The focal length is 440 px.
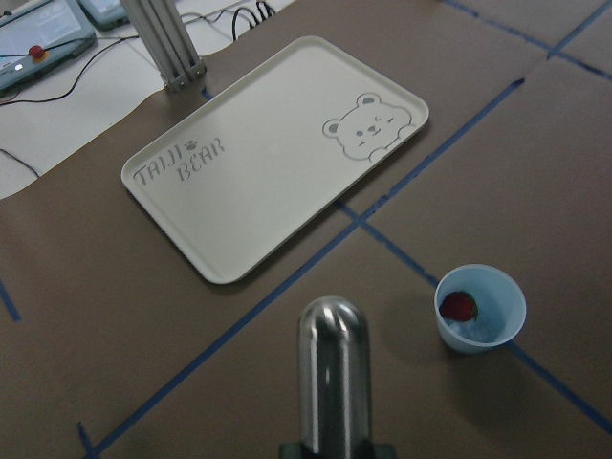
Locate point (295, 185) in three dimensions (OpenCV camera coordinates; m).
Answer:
(-0.014, -0.062, 0.586)

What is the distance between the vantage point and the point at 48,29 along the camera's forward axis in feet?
3.269

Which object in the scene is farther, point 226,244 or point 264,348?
point 226,244

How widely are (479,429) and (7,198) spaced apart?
0.695m

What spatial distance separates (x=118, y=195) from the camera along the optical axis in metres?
0.626

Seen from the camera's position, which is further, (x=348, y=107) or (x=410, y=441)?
(x=348, y=107)

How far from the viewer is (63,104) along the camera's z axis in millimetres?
902

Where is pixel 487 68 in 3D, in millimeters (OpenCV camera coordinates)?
(258, -234, 634)

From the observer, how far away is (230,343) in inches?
19.67

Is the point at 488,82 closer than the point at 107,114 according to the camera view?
Yes

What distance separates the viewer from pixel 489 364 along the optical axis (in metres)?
0.447

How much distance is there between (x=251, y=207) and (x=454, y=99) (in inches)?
12.48

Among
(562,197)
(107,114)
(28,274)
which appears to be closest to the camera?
(562,197)

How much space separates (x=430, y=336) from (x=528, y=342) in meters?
0.096

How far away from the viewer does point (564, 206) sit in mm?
516

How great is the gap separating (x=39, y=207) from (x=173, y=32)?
317 mm

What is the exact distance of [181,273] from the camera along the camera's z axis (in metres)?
0.552

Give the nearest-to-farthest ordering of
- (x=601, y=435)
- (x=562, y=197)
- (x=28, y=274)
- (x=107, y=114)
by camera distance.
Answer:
1. (x=601, y=435)
2. (x=562, y=197)
3. (x=28, y=274)
4. (x=107, y=114)

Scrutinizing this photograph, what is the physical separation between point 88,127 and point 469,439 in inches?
32.48

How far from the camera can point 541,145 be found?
0.558 m

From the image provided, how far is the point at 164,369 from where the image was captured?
0.497 metres

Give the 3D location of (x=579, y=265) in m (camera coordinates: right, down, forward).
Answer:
(0.296, 0.036, 0.480)

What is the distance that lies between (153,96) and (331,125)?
0.301 m
